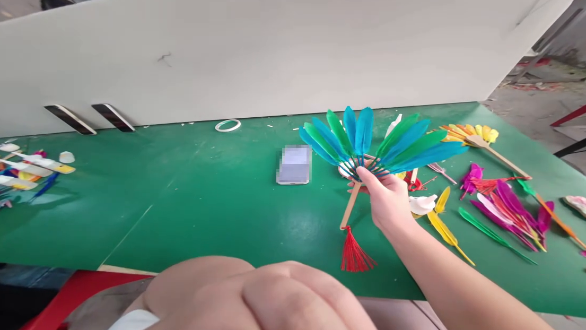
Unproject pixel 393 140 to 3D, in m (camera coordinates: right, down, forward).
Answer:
(0.129, -0.042, 0.201)

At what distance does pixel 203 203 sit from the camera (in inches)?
15.99

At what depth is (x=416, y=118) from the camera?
0.18m

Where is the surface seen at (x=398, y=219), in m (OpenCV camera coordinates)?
(0.127, 0.086, 0.193)

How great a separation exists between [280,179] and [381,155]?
0.25 meters

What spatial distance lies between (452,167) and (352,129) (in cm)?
30.5

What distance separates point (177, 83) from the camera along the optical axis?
698mm

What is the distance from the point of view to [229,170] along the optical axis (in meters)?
0.45

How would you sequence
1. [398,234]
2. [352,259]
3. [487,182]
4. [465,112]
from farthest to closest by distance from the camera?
[465,112] → [487,182] → [352,259] → [398,234]

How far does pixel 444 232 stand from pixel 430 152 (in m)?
0.19

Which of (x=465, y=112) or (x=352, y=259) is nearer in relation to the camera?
(x=352, y=259)

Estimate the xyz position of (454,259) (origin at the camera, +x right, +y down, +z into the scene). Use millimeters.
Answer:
(181, 140, 178)

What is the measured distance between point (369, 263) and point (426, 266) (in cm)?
8.9

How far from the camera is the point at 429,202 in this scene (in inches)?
8.82

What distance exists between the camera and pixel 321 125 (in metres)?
0.22

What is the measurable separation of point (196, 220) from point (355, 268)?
1.061ft

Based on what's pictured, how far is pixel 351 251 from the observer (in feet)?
0.87

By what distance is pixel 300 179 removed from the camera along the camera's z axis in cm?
38.5

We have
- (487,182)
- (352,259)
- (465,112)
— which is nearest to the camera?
(352,259)

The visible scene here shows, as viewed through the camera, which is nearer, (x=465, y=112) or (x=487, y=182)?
(x=487, y=182)

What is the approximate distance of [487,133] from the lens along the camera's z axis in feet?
1.19

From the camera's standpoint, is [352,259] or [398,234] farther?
[352,259]

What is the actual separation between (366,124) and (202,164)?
1.508ft
